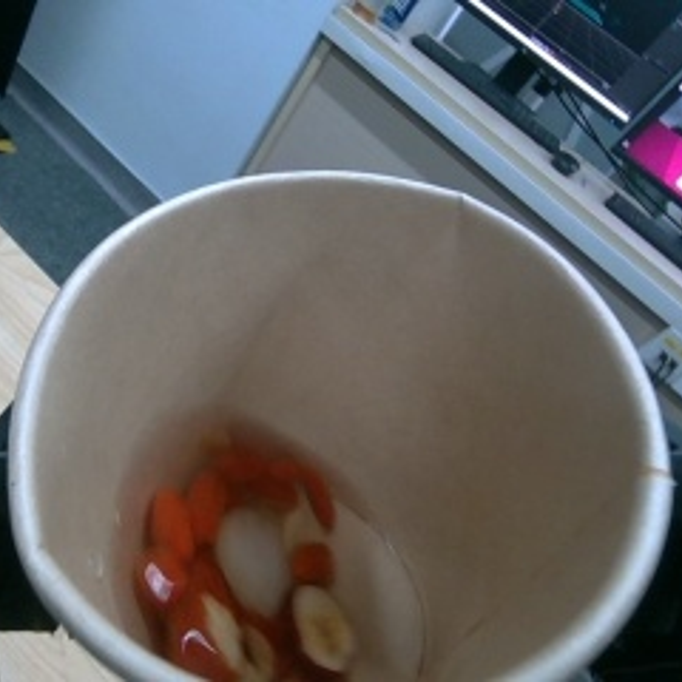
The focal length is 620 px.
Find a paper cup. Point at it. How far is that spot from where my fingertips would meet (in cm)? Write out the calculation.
Where the fingertips would meet: pixel (305, 377), depth: about 11.2 cm
Paper cup: pixel (339, 427), depth: about 13.3 cm
Forward = object depth - fingertip depth = 13.3 - 11.2 = 2.1 cm
Right of the fingertips: about 0.9 cm
Down from the fingertips: about 1.2 cm
Distance = sqrt(forward^2 + right^2 + down^2) = sqrt(2.1^2 + 0.9^2 + 1.2^2) = 2.6 cm
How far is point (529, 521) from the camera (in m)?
0.088
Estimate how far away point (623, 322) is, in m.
1.196
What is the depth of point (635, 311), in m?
1.174
